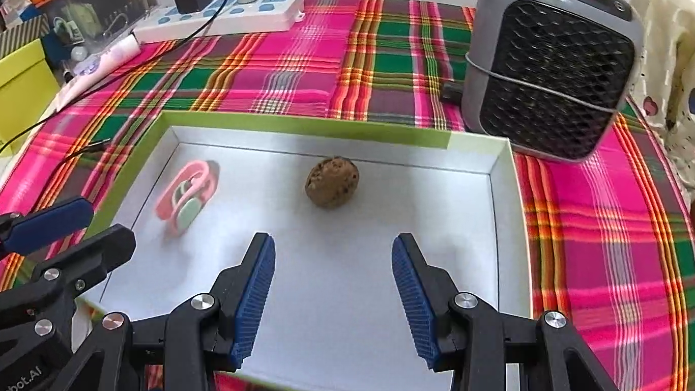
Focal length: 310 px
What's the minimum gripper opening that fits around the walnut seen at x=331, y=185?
Approximately 1.1 inches
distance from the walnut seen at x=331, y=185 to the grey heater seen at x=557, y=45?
Approximately 6.0 inches
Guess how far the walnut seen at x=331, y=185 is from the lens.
Approximately 6.6 inches
